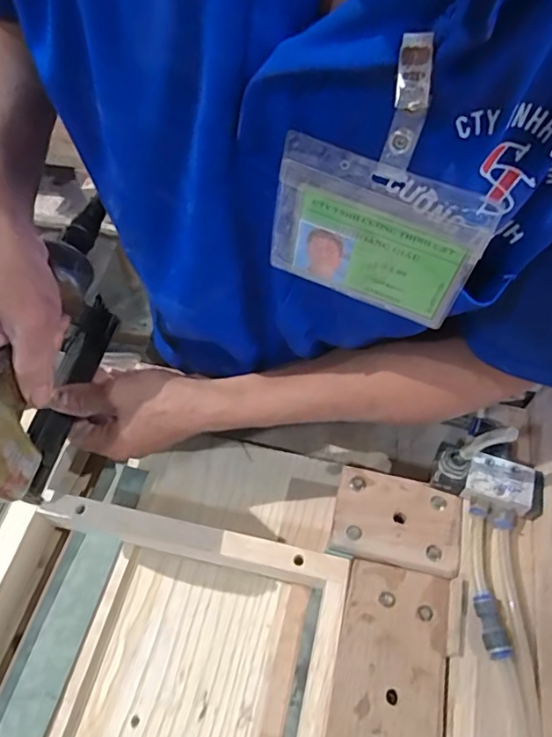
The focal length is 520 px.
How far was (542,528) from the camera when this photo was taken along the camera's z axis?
1.289 ft

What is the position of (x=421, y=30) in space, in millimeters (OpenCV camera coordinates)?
(51, -118, 181)

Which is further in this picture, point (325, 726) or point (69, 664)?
point (69, 664)

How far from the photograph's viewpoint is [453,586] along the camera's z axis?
15.48 inches

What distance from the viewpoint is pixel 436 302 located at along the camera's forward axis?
26.9cm

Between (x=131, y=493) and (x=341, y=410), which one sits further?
(x=131, y=493)

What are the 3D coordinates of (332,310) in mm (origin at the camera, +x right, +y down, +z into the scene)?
(36, -36, 326)

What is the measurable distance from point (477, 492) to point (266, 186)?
0.291 metres

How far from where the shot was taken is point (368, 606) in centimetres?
39.5

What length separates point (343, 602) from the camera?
15.70 inches

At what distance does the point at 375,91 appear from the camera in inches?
7.91

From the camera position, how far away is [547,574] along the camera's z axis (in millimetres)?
367

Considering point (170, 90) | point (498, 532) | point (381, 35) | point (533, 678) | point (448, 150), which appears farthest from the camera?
point (498, 532)

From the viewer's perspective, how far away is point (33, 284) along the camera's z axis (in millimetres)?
349

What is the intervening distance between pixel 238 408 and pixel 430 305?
0.185 m

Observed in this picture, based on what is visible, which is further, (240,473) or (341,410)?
(240,473)

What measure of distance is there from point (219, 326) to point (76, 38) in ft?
0.617

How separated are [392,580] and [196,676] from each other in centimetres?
17.8

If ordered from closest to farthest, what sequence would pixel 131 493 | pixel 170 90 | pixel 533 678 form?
1. pixel 170 90
2. pixel 533 678
3. pixel 131 493

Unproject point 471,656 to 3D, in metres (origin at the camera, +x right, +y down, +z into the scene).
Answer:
(0.138, 0.203, 0.365)

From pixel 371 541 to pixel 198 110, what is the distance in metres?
0.325

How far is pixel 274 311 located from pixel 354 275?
81 mm

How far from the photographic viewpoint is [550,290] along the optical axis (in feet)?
0.916
